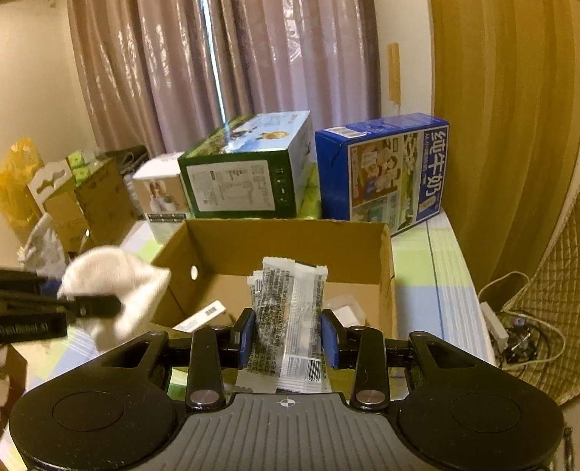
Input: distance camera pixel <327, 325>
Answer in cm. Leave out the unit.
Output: 11.3
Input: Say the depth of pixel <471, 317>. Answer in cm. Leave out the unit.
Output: 37.8
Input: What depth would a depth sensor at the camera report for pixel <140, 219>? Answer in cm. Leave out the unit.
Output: 149.9
